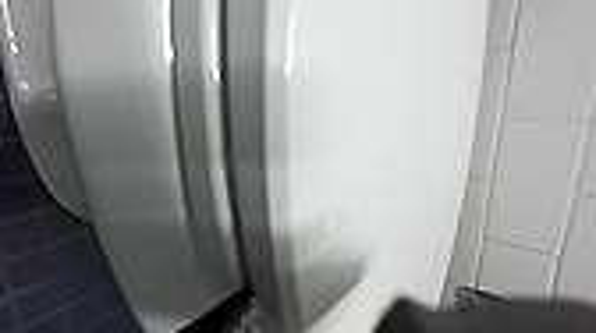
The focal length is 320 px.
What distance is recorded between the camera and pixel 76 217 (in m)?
0.468

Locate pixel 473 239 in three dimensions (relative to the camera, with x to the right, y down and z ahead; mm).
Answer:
(232, 82, 408)

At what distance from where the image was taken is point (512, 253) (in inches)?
15.19

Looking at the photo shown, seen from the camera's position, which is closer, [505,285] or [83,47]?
[83,47]

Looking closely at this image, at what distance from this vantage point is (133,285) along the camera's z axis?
14.4 cm

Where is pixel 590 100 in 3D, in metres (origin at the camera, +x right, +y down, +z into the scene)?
(0.303, -0.077, 0.322)

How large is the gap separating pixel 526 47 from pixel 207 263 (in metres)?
0.403

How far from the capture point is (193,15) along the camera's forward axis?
9.6 cm

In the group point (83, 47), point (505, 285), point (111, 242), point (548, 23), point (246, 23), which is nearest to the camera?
point (246, 23)

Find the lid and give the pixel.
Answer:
(374, 132)

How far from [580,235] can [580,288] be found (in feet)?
0.204

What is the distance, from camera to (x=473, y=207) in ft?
1.319

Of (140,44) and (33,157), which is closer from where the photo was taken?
(140,44)

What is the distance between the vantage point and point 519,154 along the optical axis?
0.365 metres

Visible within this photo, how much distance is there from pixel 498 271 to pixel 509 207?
84mm

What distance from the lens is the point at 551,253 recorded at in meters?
0.364

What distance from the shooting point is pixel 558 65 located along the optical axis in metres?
0.332

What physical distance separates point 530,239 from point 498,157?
0.103 meters
